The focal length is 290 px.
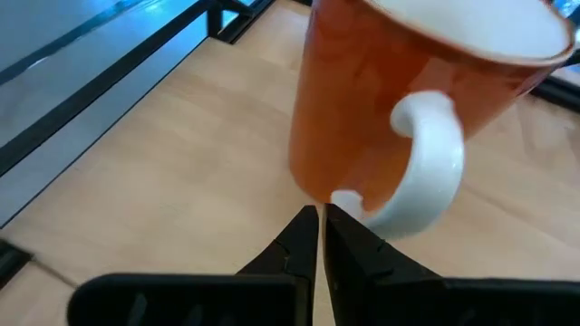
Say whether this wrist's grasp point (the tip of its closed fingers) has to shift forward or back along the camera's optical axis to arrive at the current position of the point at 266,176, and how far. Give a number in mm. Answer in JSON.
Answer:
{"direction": "forward", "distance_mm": 78}

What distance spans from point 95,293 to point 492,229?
0.759 ft

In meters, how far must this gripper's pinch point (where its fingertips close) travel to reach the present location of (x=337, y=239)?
0.03

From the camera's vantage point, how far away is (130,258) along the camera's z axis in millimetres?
142

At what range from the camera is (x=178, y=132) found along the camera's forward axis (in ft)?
0.62

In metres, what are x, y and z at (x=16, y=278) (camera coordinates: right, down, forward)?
(-0.122, 0.050, 0.128)

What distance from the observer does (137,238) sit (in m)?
0.15

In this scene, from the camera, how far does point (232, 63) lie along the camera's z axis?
24.2 centimetres

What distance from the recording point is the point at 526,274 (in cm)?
18.4

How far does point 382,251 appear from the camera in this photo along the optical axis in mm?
68

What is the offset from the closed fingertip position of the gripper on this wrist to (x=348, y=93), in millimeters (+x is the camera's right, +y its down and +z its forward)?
(12, -48, 7)

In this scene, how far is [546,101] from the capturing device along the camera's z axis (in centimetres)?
61.4

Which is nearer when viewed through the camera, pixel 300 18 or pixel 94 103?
pixel 94 103

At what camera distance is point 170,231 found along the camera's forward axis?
0.503 ft

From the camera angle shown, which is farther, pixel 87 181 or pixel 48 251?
pixel 87 181

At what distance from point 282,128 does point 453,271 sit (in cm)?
14.4

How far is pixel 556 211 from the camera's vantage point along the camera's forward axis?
221 mm

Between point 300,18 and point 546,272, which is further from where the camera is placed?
point 300,18

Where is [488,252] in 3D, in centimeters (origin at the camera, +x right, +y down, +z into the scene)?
(12.7, 5.6, 18.8)

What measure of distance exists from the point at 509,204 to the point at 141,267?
24.6 cm

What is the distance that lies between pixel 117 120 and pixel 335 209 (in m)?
0.16

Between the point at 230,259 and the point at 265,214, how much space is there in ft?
0.11

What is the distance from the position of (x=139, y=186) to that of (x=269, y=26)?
485 mm

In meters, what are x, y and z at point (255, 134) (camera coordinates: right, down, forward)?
(-0.026, -0.022, 0.205)

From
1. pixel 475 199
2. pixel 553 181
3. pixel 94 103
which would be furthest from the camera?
pixel 553 181

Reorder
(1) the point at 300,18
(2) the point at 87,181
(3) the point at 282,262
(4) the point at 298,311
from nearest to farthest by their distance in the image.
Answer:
(4) the point at 298,311, (3) the point at 282,262, (2) the point at 87,181, (1) the point at 300,18

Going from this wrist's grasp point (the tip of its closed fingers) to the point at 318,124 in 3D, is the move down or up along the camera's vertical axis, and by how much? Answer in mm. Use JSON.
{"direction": "up", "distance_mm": 39}
